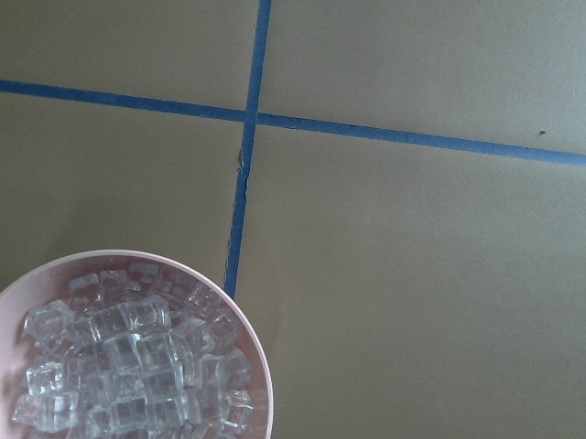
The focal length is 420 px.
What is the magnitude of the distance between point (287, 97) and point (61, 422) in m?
0.306

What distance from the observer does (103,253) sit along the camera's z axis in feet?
0.876

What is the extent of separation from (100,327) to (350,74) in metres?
0.288

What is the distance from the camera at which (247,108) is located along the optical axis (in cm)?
36.9

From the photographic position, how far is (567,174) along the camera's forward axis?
1.257 ft

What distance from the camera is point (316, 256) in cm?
37.2

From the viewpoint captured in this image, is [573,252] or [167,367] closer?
[167,367]

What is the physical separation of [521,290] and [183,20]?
38.2 cm

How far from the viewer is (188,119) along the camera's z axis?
0.366 meters

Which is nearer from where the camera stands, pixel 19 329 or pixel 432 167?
pixel 19 329

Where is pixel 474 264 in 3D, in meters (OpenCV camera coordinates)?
(0.162, 0.042, 0.379)

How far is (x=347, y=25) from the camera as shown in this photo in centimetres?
37.2

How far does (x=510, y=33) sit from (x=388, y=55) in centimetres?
11.3

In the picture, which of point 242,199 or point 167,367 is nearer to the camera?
point 167,367

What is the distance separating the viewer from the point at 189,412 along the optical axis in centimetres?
31.0

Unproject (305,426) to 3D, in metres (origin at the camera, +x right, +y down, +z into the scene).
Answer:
(0.010, 0.183, 0.371)

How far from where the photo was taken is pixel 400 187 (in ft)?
1.231

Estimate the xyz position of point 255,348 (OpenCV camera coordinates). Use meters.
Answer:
(-0.026, 0.086, 0.277)

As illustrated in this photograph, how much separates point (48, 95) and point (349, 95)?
258 millimetres

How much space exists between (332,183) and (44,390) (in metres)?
0.271

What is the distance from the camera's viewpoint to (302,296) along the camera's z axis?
1.219ft
